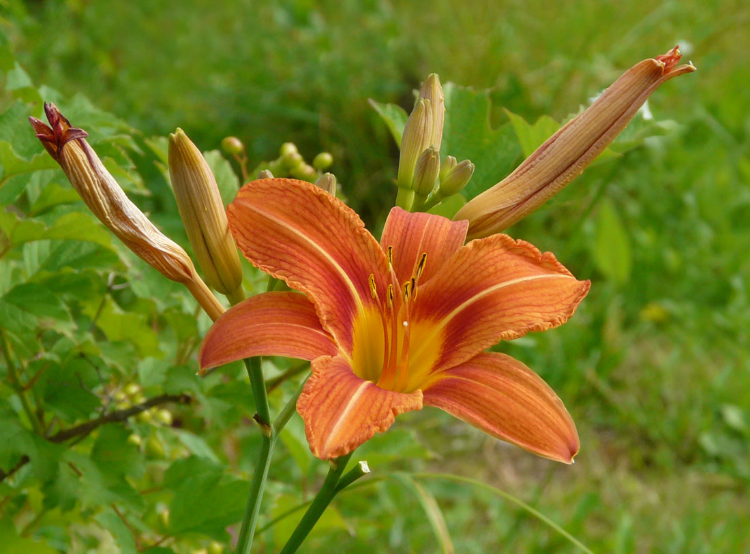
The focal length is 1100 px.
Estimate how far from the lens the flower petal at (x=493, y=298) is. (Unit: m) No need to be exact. Estimated at 0.33 metres.
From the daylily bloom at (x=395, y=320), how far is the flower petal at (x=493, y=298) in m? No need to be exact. Around 0.03 metres, point to point.
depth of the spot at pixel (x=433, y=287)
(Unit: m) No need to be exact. Roughly 0.34 metres from the viewpoint.
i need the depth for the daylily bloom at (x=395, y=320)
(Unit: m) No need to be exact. 0.34 metres or so.
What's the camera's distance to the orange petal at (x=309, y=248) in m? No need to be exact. It's roughly 0.32 metres from the lens.
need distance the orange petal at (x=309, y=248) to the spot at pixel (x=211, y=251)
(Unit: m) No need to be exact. My estimate is 0.03 metres.
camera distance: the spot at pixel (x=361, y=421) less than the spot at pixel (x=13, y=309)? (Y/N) Y
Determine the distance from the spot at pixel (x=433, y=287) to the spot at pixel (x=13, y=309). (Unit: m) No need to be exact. About 0.14 metres, straight-line.
